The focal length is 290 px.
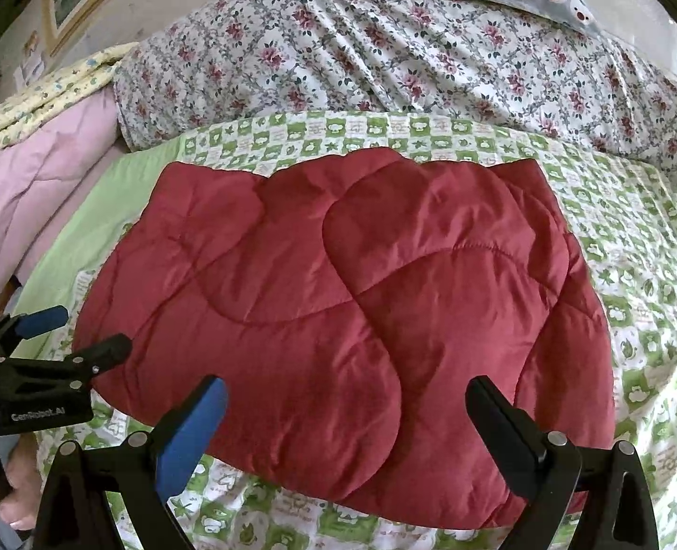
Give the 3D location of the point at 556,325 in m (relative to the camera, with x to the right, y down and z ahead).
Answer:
(0.139, 0.030, 0.146)

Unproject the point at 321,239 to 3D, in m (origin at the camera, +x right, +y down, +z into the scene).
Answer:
(-0.012, -0.025, 0.202)

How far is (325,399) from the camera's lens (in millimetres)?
133

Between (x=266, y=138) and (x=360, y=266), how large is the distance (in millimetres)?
498

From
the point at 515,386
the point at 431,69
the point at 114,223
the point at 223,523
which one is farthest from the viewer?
the point at 114,223

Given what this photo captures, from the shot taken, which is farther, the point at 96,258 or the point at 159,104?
the point at 159,104

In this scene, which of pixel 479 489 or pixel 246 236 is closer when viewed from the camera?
pixel 479 489

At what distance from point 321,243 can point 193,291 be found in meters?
0.10

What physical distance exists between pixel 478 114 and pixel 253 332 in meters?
0.57

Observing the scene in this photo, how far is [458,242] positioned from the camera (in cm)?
17.8

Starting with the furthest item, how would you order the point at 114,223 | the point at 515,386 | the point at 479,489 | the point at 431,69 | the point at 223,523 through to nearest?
the point at 114,223
the point at 431,69
the point at 223,523
the point at 515,386
the point at 479,489

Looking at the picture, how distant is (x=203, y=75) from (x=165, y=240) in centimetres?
50.3

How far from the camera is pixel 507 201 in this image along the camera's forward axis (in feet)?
0.65

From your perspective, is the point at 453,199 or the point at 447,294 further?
the point at 453,199

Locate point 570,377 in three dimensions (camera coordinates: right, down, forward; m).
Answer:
(0.134, 0.057, 0.121)

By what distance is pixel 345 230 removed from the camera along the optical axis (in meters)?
0.20

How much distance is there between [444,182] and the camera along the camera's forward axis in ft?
0.68

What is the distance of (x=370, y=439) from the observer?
0.12 meters

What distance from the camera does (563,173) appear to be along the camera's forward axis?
1.217 ft

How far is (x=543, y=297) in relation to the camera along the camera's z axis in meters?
0.16

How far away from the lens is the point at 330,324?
0.16 m

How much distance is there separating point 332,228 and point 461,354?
4.83 inches

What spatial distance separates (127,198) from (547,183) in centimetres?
81.6
